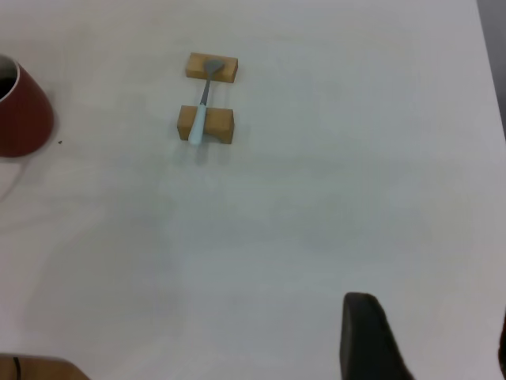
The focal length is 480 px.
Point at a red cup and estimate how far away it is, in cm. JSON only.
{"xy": [27, 116], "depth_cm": 52.9}
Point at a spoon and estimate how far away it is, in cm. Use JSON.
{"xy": [213, 65], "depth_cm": 59.9}
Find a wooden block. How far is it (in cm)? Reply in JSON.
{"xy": [225, 74], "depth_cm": 59.6}
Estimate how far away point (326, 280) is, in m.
0.480
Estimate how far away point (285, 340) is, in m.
0.453
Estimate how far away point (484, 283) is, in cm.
47.6
